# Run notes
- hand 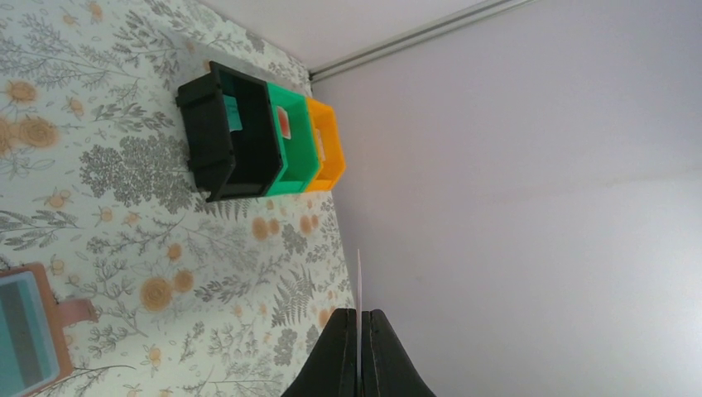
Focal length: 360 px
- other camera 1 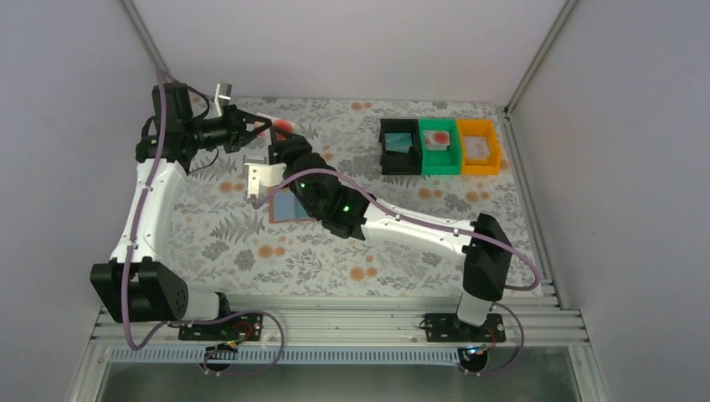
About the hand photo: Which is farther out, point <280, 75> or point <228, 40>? point <280, 75>
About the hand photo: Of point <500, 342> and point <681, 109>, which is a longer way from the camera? point <500, 342>
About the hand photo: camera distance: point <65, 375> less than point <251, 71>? yes
